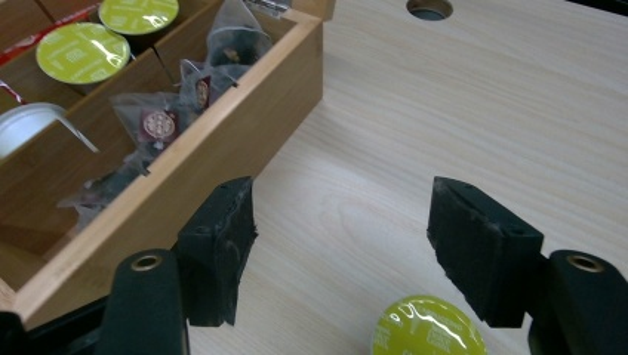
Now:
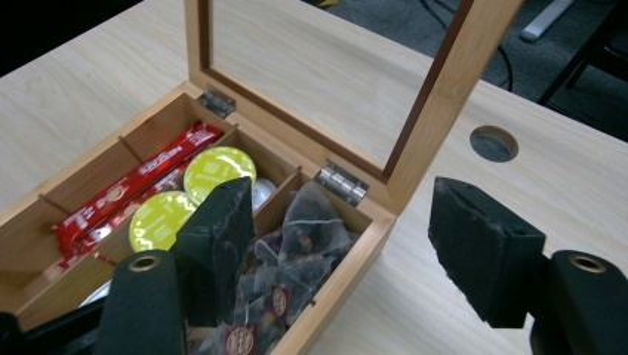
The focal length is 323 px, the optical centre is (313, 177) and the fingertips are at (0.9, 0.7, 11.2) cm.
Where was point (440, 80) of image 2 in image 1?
out of view
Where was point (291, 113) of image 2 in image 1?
out of view
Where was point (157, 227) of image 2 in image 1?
[69, 50]
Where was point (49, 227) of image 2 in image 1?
out of view
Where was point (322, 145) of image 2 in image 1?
out of view
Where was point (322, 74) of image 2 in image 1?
out of view
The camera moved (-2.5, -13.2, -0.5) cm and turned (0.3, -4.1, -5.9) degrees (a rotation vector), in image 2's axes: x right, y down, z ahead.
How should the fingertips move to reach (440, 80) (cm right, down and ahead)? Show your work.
Match in image 1: out of view, so can't triangulate
Depth ≈ 16.6 cm
Right of the camera = (x − centre x) × depth ÷ focal length = (440 − 313) × 16.6 ÷ 323 = 6.5 cm
Down from the camera = (y − centre y) × depth ÷ focal length = (80 − 177) × 16.6 ÷ 323 = -5.0 cm
Offset = (right, down, depth) − fingertips = (6.5, -5.0, 16.6) − (0.9, 0.7, 11.2) = (5.6, -5.7, 5.4) cm
Between the fingers? no
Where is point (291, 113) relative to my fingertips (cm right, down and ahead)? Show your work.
Match in image 1: out of view, so can't triangulate
Depth ≈ 25.2 cm
Right of the camera = (x − centre x) × depth ÷ focal length = (291 − 313) × 25.2 ÷ 323 = -1.7 cm
Down from the camera = (y − centre y) × depth ÷ focal length = (113 − 177) × 25.2 ÷ 323 = -5.0 cm
Offset = (right, down, depth) − fingertips = (-1.7, -5.0, 25.2) − (0.9, 0.7, 11.2) = (-2.6, -5.7, 14.0) cm
Between the fingers? no
